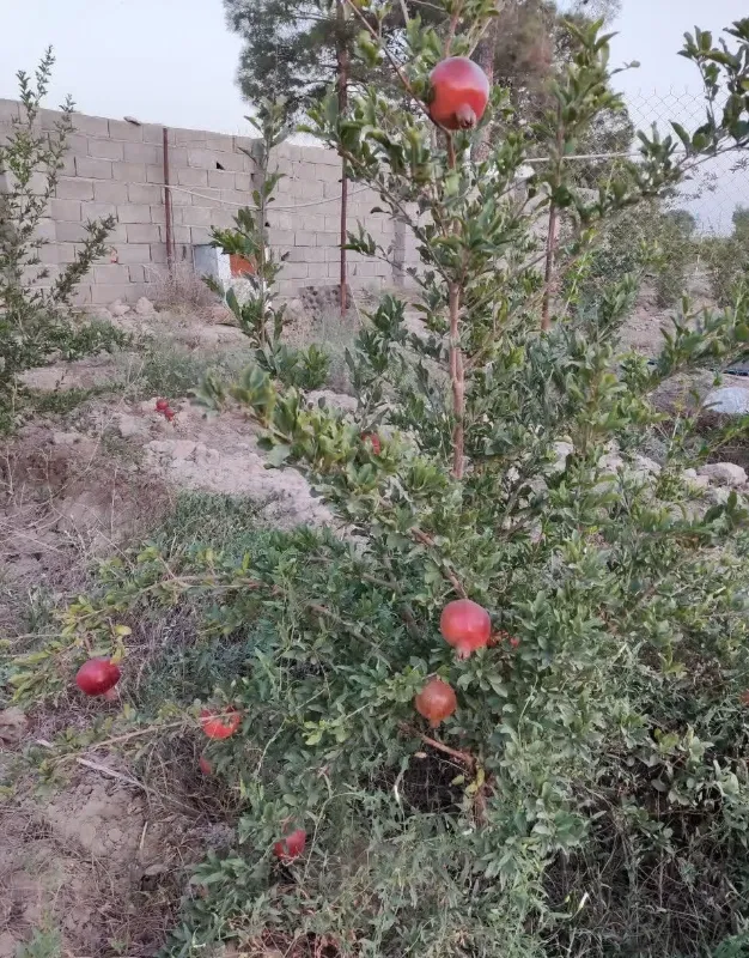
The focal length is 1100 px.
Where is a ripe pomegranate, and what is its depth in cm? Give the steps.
Location: (458, 94)
Endpoints: (456, 128), (461, 56)
Size in pixels = √((461 - 456)² + (128 - 56)²) = 72 px
Actual size ≈ 10.0 cm
Depth = focal length · actual size / size in pixels = 1100 · 10.0 / 72 = 152.8 cm
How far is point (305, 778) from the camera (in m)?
1.77
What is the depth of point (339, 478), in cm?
153.4
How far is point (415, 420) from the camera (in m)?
1.89
